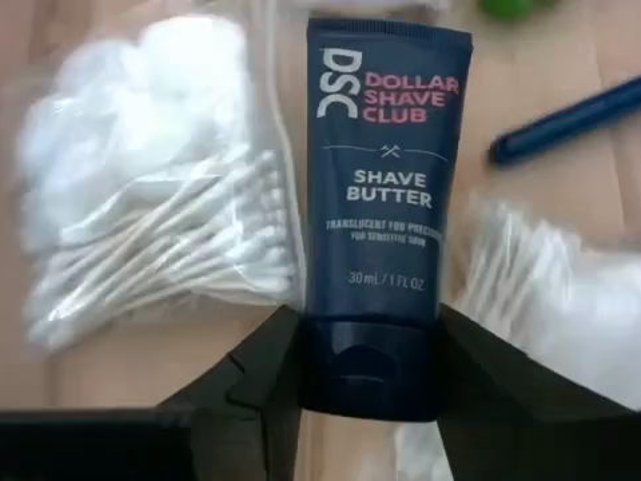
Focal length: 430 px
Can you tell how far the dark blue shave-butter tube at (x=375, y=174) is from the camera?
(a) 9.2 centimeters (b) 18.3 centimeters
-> a
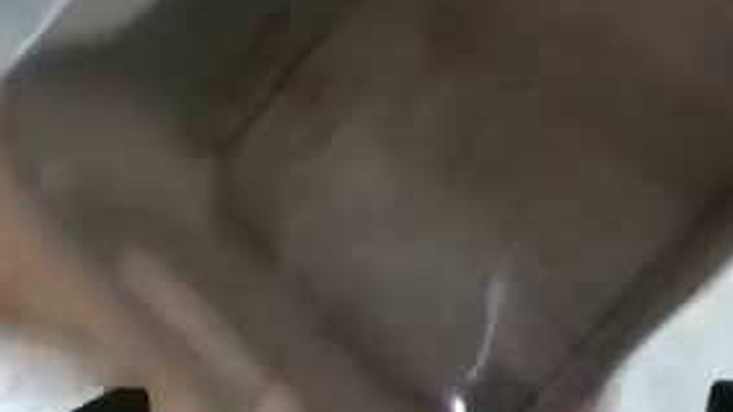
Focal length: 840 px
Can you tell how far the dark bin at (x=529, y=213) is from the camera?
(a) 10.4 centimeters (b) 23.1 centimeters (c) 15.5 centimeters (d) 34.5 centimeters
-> b
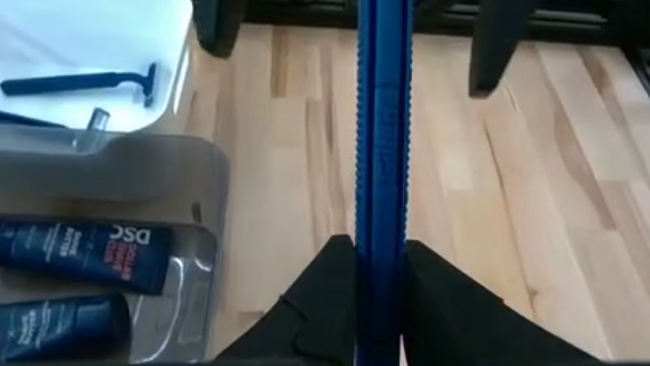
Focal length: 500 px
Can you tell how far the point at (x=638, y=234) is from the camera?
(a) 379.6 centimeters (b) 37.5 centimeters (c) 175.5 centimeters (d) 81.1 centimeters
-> b
